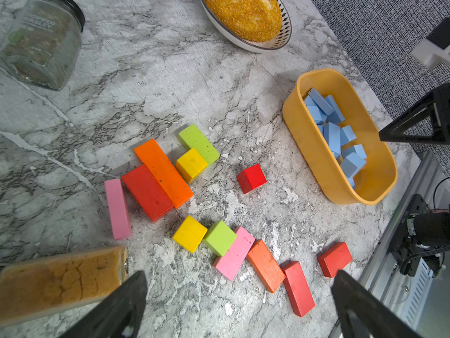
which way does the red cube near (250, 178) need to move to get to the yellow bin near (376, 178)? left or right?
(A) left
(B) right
B

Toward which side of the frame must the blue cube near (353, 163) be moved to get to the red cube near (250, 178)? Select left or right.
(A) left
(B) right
A

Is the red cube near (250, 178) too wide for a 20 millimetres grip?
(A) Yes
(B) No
A

